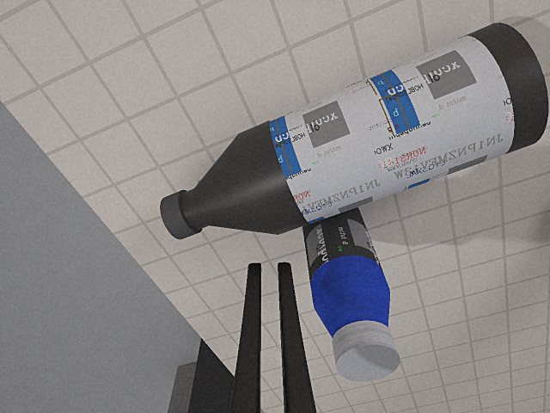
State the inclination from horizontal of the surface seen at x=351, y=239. 90 degrees.
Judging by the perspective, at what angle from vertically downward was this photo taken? 34 degrees.
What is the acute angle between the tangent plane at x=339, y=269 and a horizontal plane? 90 degrees.
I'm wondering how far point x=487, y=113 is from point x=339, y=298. 0.113 meters.
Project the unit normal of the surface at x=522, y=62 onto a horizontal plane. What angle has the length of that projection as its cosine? 50 degrees.
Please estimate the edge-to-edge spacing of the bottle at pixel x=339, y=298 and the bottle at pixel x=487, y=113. 0.005 meters.
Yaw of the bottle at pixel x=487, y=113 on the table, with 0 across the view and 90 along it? 24 degrees.
